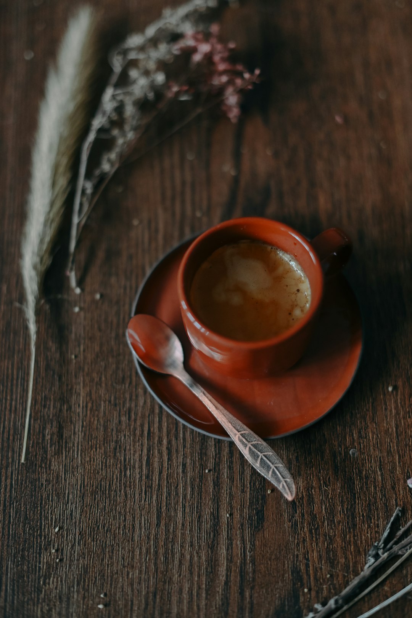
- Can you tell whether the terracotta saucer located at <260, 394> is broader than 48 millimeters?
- yes
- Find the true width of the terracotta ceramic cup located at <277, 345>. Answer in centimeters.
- Maybe 7.3 centimeters.
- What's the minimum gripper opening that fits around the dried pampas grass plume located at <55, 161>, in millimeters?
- 23 millimeters or so.
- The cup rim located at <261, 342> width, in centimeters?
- Around 6.9 centimeters, I'd say.
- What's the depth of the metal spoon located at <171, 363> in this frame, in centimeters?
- Roughly 39.1 centimeters.
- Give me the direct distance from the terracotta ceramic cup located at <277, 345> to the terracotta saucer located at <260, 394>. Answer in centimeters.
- Estimated: 4.4 centimeters.
